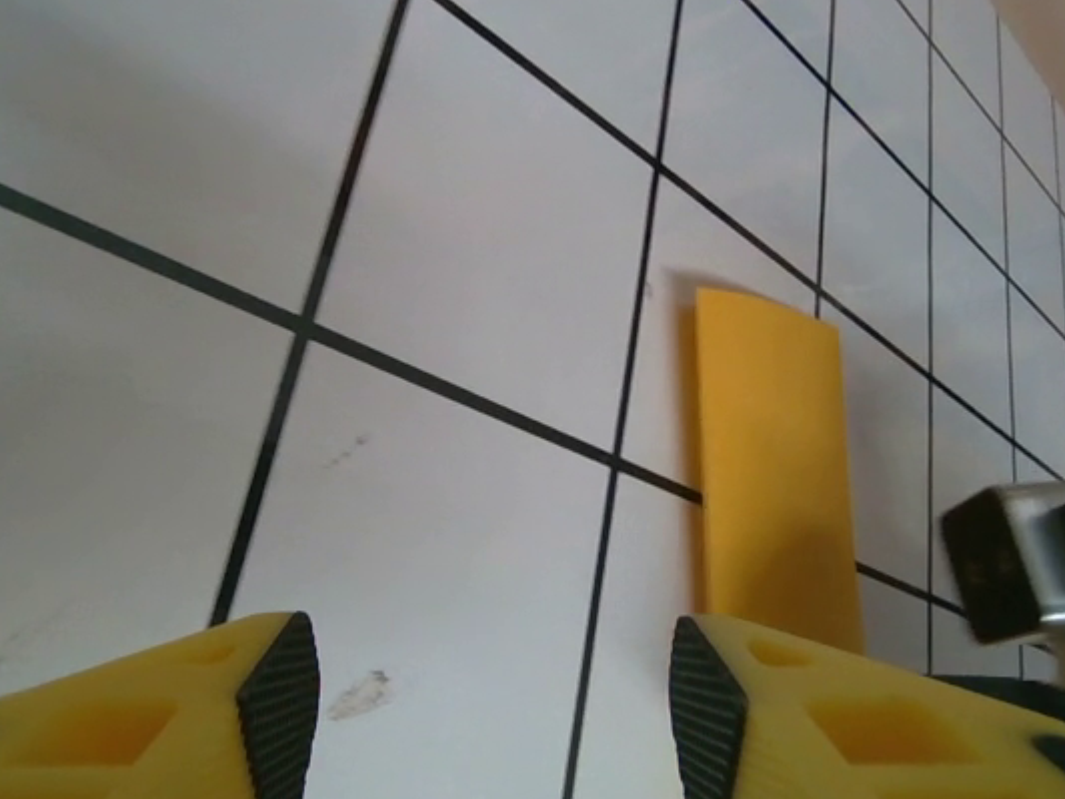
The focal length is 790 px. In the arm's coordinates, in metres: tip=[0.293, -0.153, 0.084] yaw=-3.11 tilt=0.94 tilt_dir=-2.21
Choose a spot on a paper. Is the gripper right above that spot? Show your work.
Paper: pixel (769, 475)
Where the gripper would land: (233, 608)
Error right in the picture: about 0.165 m
Error up in the picture: about 0.033 m
Picture right, in the arm's axes = (cos(yaw), sin(yaw)) = (cos(-3.11), sin(-3.11)) = (-1.000, -0.032)
Picture up, in the arm's axes = (-sin(yaw), cos(yaw)) = (0.032, -1.000)
Move = error right * picture right + error up * picture up = 0.165 * (-1.000, -0.032) + 0.033 * (0.032, -1.000) = (-0.164, -0.038) m
Goal = tip + move = (0.293, -0.153) + (-0.164, -0.038) = (0.129, -0.191) m
Distance to move = sqrt((-0.164)^2 + (-0.038)^2) = 0.168 m
Lined up (within 0.02 m)? 0.168 >= 0.02, so no
